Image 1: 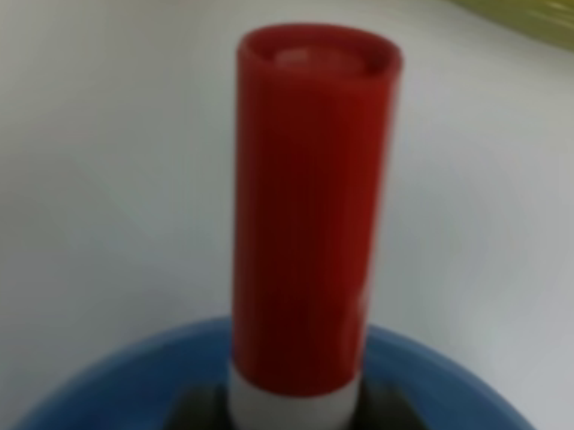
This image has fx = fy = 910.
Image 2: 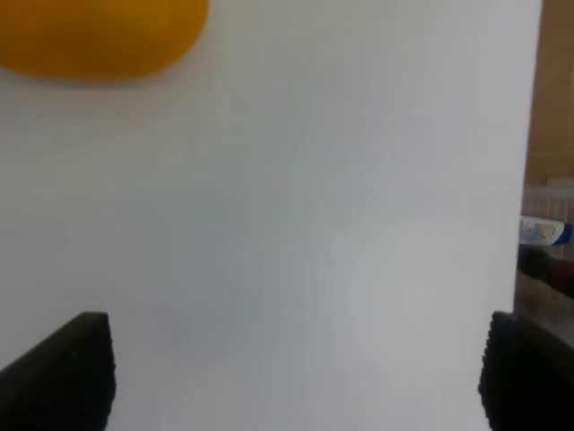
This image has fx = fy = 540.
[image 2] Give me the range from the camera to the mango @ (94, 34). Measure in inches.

Looks like 11.1 in.

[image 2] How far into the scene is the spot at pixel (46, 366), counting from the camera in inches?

The spot at pixel (46, 366) sits about 3.6 in away.

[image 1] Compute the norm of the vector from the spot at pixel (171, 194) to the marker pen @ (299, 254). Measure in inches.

They're about 5.1 in apart.

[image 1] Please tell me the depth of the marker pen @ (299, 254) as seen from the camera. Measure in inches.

The depth is 3.5 in.

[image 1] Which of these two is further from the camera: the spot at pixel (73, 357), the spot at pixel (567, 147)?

The spot at pixel (567, 147) is more distant.

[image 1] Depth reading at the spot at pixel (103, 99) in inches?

It's about 8.6 in away.

